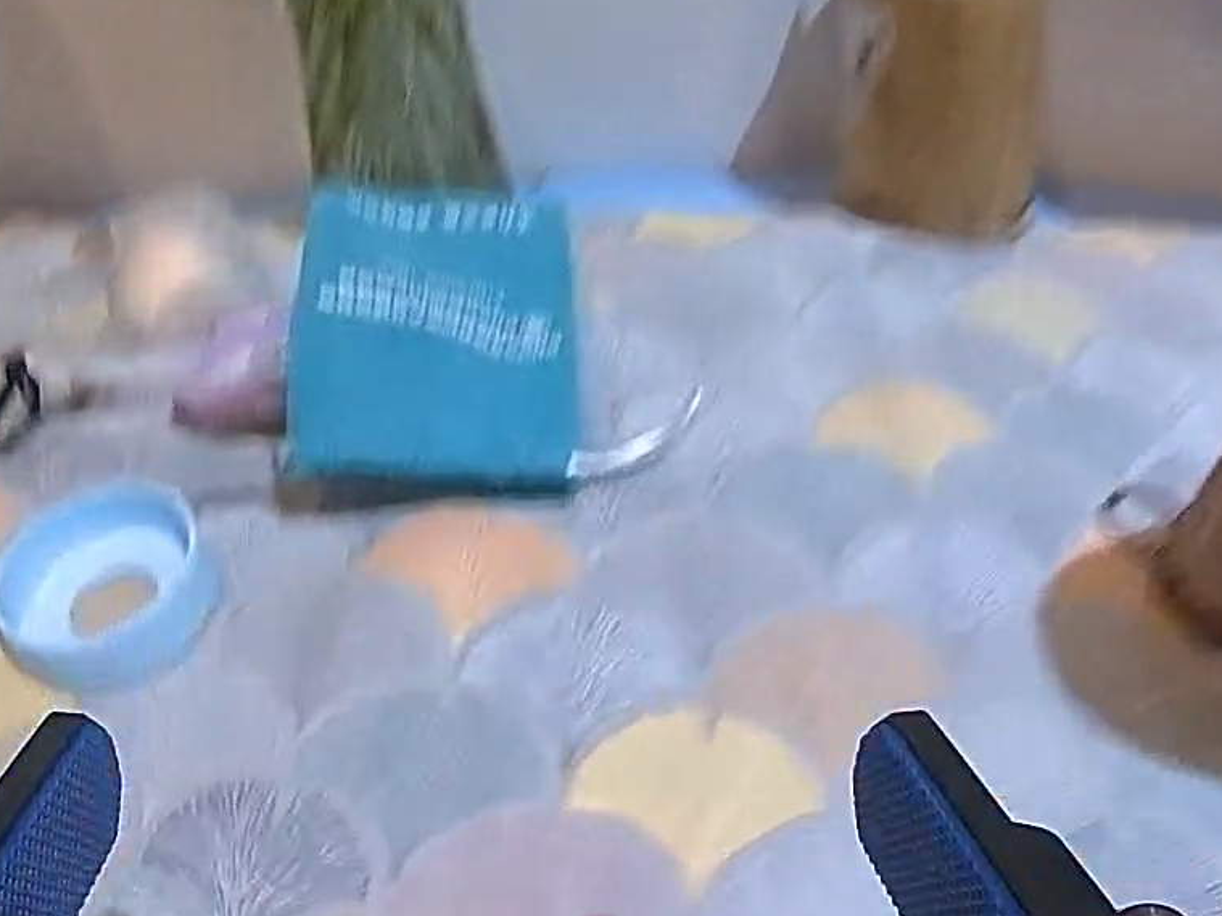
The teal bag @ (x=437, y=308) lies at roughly 301 millimeters from the camera.
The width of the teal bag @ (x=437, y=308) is 86 millimeters.
